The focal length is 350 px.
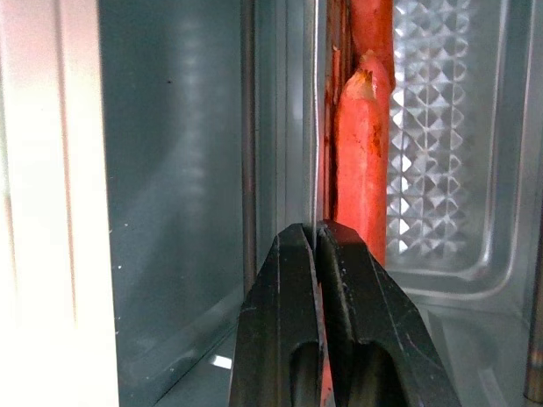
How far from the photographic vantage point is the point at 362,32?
115mm

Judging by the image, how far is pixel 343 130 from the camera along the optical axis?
94 mm

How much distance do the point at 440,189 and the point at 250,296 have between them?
23.4 cm

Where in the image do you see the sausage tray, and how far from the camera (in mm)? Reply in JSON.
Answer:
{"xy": [433, 167], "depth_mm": 259}

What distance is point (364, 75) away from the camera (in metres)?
0.100

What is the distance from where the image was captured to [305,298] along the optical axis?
65 millimetres

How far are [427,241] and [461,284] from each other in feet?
0.127

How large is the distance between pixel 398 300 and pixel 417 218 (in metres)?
0.226

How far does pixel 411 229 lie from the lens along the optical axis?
0.907 feet

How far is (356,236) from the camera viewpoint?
0.272 feet

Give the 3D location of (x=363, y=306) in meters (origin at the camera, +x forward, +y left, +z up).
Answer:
(0.062, -0.016, -0.018)

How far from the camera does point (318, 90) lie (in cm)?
8.9

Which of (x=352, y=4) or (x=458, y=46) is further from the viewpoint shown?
(x=458, y=46)

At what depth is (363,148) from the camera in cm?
9.7

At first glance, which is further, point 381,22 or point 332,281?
point 381,22

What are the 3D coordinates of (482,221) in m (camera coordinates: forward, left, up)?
(0.250, -0.153, -0.013)

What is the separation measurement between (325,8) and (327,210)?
0.056 meters

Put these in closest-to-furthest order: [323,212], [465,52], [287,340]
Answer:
1. [287,340]
2. [323,212]
3. [465,52]
